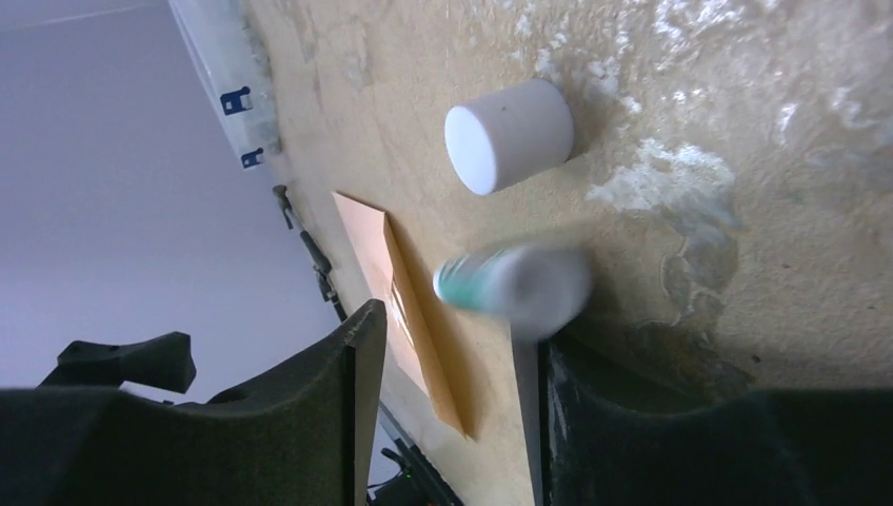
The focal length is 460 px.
With the gripper as reference, the glue stick at (516, 287) sits to the right.
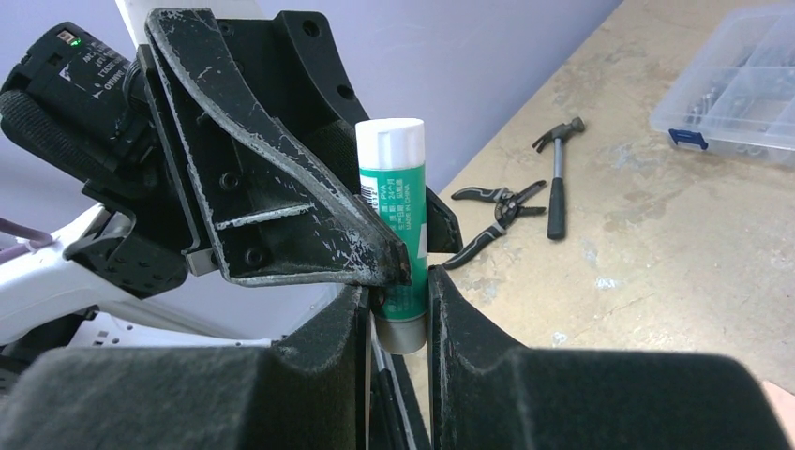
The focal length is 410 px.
With the gripper as reference, the hammer at (560, 187) sits to the right.
